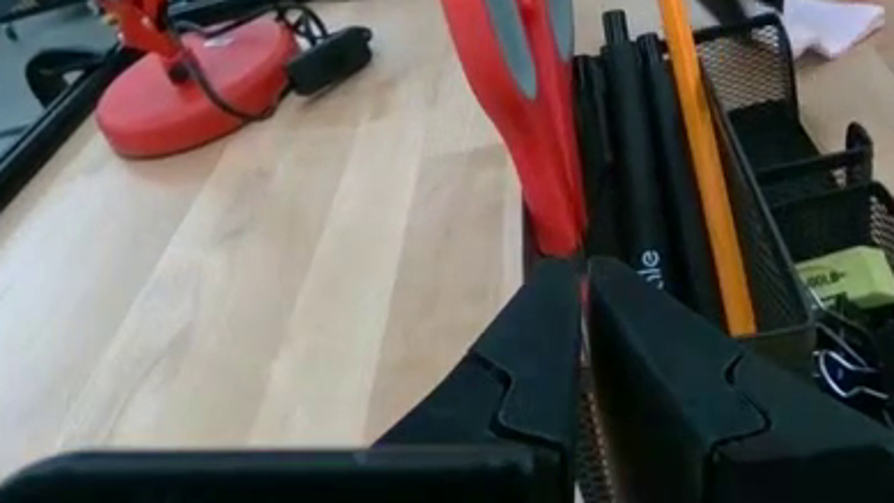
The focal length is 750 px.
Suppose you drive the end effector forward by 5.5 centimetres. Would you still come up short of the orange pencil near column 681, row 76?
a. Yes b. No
a. Yes
